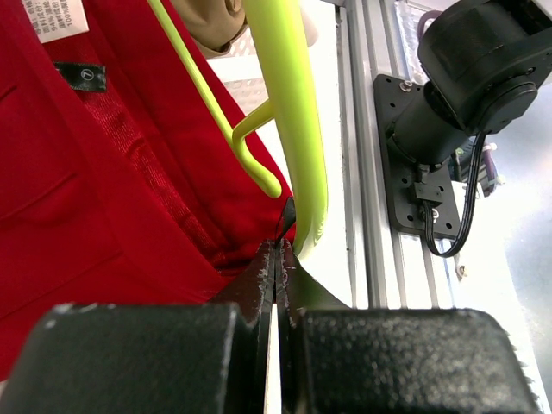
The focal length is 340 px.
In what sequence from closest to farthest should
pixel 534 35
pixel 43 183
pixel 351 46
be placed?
pixel 43 183
pixel 534 35
pixel 351 46

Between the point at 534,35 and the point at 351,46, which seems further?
the point at 351,46

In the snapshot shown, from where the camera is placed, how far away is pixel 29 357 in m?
0.032

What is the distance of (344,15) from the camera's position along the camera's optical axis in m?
0.490

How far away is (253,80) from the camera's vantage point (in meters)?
0.208

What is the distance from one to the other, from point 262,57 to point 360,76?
0.364 meters

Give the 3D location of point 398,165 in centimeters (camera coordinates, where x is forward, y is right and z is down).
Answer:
(32.3, 11.7, -3.8)

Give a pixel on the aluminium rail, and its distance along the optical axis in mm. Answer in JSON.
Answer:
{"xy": [370, 172], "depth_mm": 331}

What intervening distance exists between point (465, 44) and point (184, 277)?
23.9 centimetres

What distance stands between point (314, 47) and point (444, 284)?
297mm

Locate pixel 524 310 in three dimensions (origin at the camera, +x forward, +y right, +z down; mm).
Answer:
(291, 219, 94)

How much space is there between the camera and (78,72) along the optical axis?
0.183 m

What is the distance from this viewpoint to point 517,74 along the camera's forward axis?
0.221 m

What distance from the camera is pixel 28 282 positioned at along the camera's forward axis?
0.169 metres

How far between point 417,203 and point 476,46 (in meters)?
0.131

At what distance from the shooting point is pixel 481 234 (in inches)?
12.50

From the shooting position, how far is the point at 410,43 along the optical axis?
45.3 centimetres

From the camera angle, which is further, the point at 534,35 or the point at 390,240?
the point at 390,240
